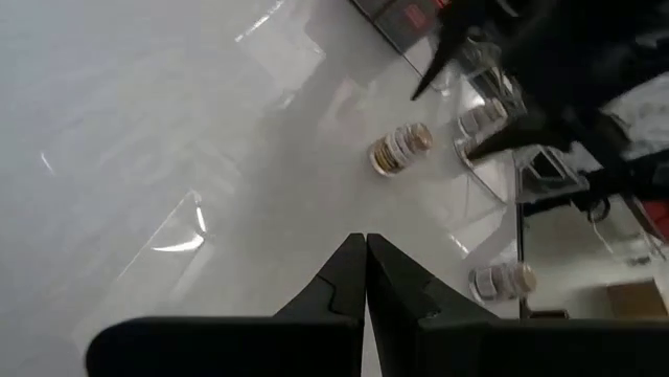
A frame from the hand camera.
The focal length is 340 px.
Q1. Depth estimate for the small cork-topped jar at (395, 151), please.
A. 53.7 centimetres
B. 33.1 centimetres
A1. B.

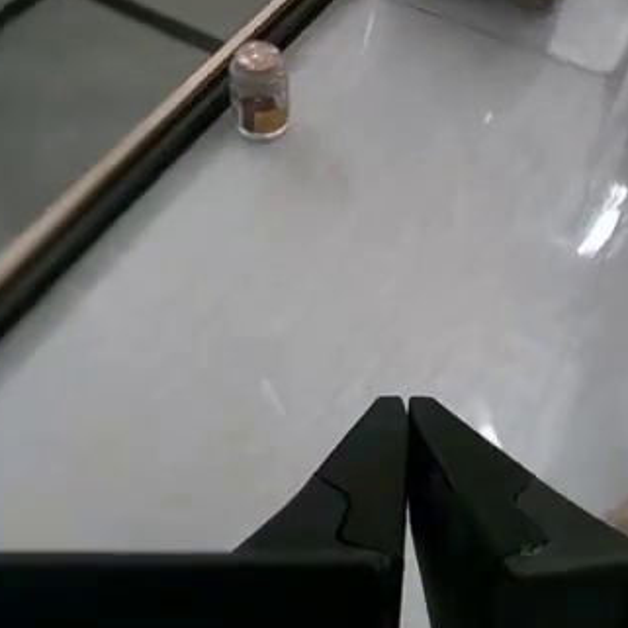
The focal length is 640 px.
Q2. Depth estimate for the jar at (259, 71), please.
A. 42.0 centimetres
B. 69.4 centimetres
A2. A.

